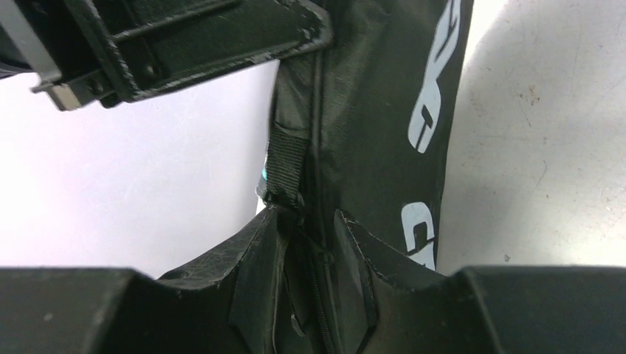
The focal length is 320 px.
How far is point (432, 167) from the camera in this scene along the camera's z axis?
0.238m

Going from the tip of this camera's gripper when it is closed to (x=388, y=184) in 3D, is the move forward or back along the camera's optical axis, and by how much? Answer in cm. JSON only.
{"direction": "forward", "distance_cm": 4.1}

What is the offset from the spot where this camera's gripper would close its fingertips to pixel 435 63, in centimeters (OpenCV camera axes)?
(8.1, -8.8, 4.9)

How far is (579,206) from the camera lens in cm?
20.9

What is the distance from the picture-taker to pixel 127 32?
0.381 feet

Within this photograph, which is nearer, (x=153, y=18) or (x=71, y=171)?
(x=153, y=18)

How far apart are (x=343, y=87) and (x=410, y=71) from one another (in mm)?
58

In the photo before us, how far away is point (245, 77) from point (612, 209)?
0.609 metres

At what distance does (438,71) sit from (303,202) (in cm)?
13.1

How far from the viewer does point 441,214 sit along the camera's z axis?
0.299 metres

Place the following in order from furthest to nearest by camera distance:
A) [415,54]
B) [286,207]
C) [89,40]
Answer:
1. [415,54]
2. [286,207]
3. [89,40]

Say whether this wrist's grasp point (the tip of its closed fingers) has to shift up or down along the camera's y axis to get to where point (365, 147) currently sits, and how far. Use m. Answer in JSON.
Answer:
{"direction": "up", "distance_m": 0.033}

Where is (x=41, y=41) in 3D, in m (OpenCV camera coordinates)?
(-0.090, -0.045, 0.106)

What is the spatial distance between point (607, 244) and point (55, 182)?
2.322 ft

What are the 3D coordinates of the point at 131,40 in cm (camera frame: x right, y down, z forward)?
(-6.7, -5.1, 11.8)

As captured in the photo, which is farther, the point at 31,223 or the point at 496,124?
the point at 31,223

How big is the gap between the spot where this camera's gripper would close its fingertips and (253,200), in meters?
0.595

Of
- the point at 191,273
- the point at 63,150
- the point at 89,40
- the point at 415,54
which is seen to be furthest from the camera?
the point at 63,150

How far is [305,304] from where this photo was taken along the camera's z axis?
160mm

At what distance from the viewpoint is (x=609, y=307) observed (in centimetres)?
3.1

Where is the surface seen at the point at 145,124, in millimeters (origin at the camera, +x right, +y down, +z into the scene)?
(-302, -95, 582)

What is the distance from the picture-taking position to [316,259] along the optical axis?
152 millimetres

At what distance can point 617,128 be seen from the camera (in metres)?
0.197

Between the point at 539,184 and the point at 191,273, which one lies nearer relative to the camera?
the point at 191,273

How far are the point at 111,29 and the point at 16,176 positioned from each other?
0.580 m

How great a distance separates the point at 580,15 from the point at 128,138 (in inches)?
24.69

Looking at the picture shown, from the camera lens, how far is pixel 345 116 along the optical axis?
0.144 meters
